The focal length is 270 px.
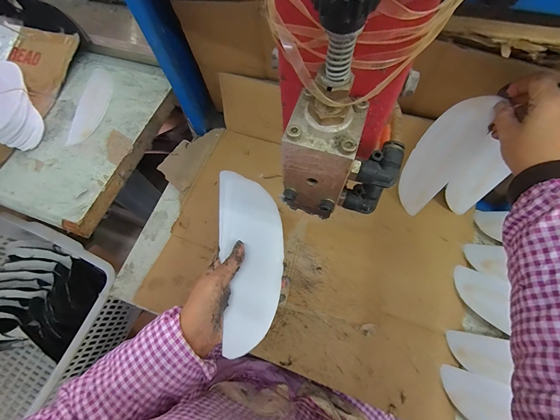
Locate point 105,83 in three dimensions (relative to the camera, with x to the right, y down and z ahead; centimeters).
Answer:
(-40.2, -29.2, 62.1)

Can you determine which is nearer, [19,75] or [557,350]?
[557,350]

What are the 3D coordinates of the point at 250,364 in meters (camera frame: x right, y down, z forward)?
(-0.052, 0.273, 0.474)

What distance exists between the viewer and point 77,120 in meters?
0.584

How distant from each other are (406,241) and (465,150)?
17.2cm

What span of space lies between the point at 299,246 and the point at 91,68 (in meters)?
0.656

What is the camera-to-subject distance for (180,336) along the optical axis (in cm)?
29.9

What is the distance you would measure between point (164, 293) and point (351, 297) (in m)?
0.319

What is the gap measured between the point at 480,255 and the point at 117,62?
0.870 metres

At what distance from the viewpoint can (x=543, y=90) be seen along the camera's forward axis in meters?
0.279

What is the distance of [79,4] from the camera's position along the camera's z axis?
71.0 cm

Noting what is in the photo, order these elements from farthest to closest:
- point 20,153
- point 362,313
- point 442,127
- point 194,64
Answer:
point 20,153 > point 194,64 > point 362,313 > point 442,127

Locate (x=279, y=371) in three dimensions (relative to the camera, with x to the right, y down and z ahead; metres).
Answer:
(-0.001, 0.280, 0.464)

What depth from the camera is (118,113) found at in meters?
0.585

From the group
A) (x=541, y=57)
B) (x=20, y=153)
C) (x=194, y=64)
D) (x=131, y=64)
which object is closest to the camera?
(x=541, y=57)

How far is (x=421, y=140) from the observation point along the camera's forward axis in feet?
1.397

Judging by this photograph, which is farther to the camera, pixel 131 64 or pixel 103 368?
pixel 131 64

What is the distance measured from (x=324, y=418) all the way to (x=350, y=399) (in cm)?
8.1

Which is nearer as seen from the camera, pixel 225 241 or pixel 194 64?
pixel 225 241

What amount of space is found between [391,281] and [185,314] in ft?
1.092

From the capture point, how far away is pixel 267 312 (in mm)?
331

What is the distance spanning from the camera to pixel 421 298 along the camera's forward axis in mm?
447

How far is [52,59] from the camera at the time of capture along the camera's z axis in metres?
0.624
